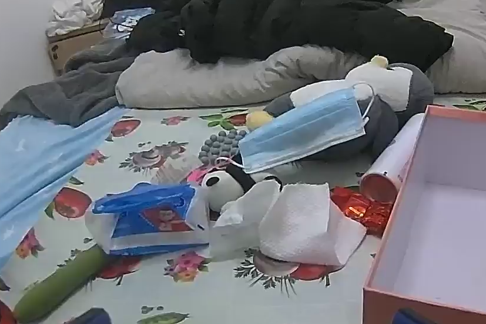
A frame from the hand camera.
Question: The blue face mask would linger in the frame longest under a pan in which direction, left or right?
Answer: Right.

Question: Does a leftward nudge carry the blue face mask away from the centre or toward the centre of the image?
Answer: Toward the centre.

